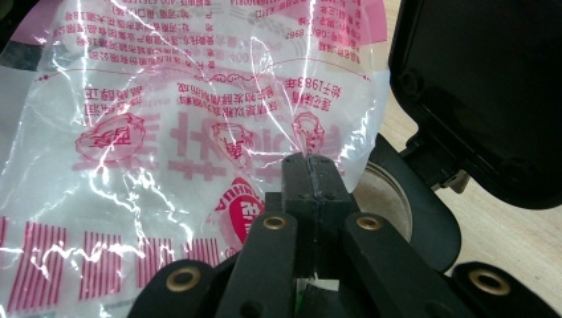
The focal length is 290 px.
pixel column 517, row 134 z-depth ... 8.3 cm.
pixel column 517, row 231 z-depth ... 16.2 cm.
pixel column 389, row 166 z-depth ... 11.7 cm.
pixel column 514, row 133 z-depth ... 8.4 cm.
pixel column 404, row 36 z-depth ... 10.7 cm.
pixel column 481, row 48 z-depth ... 8.2 cm.
